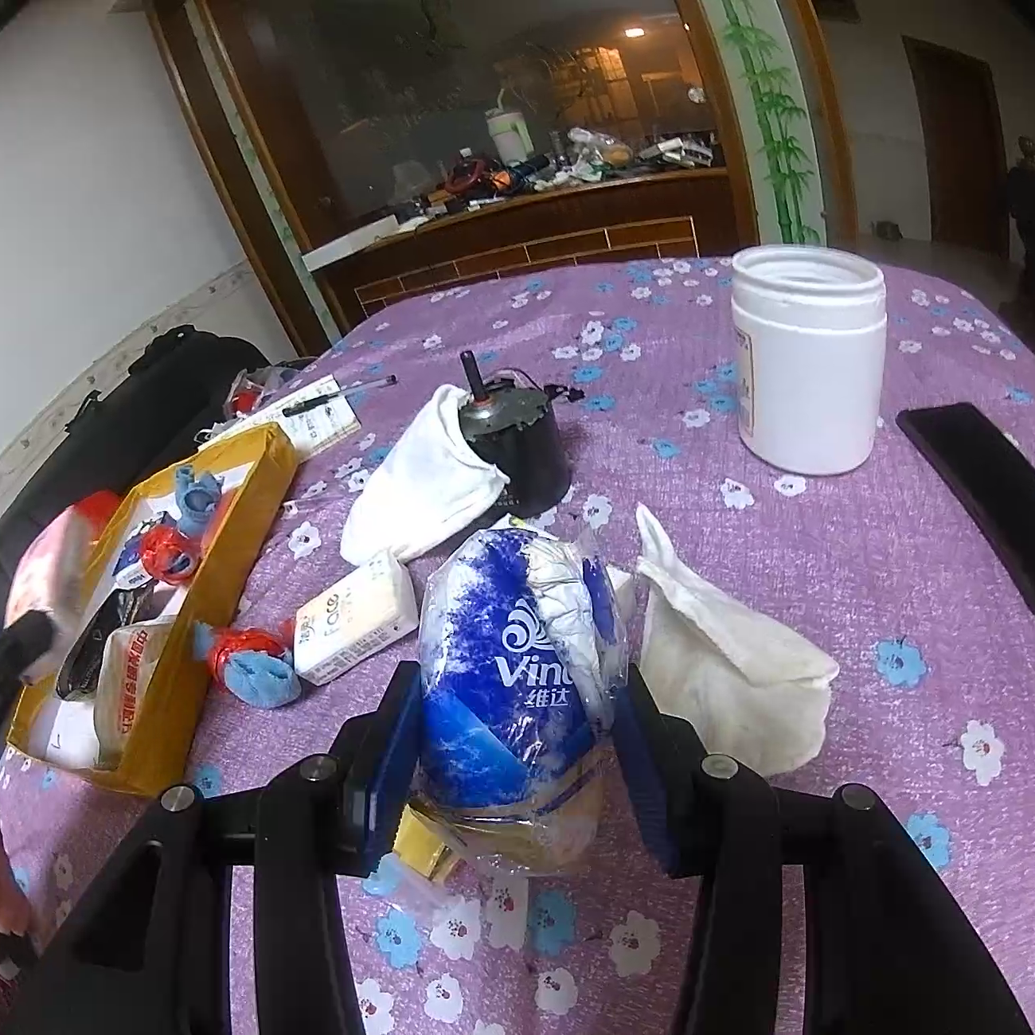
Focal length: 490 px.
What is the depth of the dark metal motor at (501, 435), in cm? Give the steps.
Physical size ≈ 5.4 cm
Edge pixels: (461, 430), (562, 443)
Size in pixels = √((562 - 461)² + (443 - 430)²) = 102 px
Depth = focal length × physical size / size in pixels = 490 × 5.4 / 102 = 25.9 cm
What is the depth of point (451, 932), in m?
0.129
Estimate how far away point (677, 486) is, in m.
0.239
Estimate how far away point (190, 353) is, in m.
1.163
